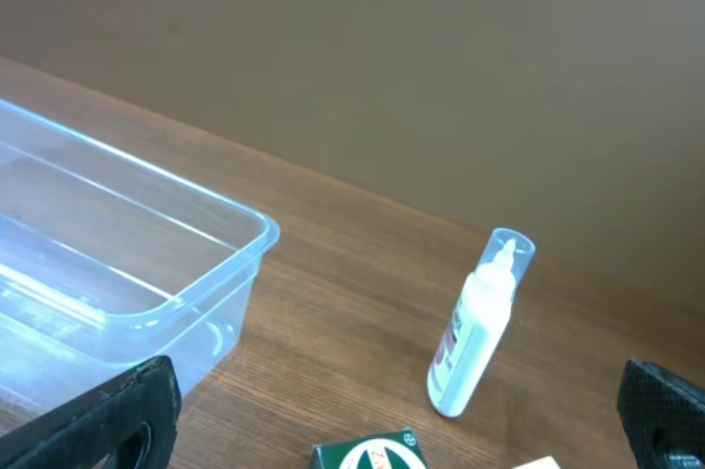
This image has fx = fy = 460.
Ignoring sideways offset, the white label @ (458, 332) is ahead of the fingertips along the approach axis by 7.1 in.
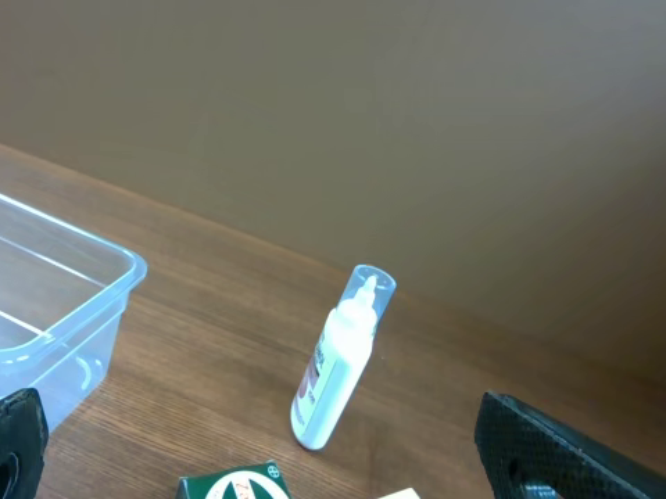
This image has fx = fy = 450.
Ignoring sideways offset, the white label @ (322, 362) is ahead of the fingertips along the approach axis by 7.1 in.
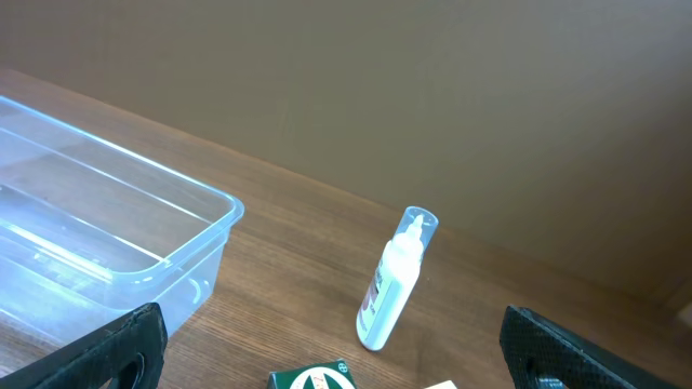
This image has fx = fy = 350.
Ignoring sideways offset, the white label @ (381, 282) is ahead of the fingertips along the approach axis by 7.1 in.
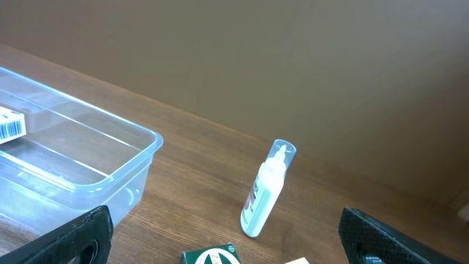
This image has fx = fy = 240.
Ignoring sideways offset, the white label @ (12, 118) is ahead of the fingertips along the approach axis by 9.1 in.
